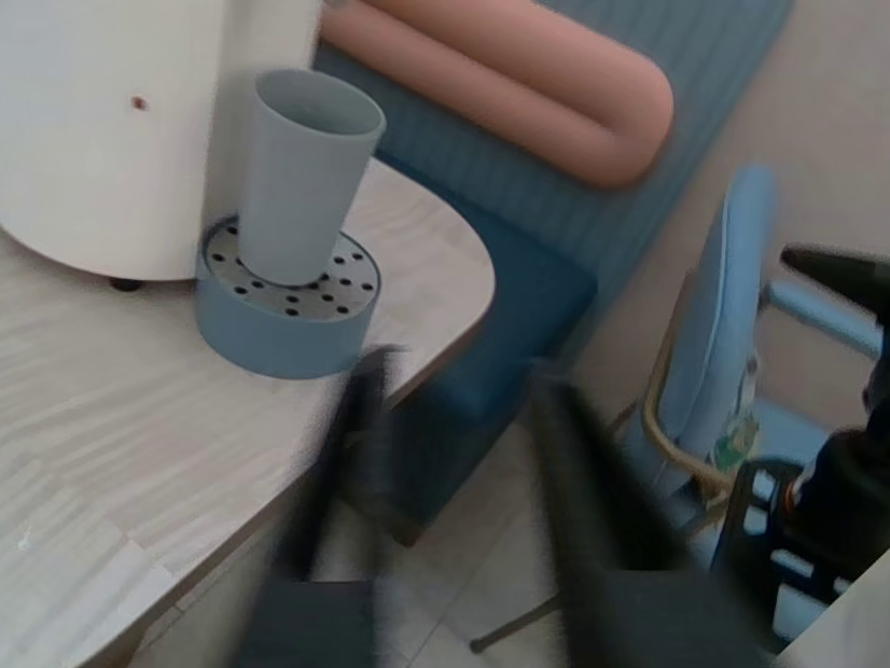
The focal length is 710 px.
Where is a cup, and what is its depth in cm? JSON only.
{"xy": [289, 149], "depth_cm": 39.1}
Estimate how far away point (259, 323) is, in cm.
44.4
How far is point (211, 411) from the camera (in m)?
0.437
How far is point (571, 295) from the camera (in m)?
1.294
